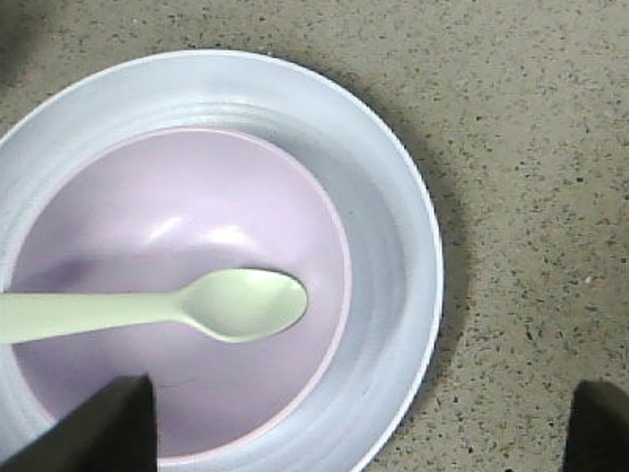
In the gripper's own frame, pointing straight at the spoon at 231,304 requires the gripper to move down.
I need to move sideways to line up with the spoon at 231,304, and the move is 2.2 inches to the left.
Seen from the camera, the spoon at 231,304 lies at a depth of 13.2 inches.
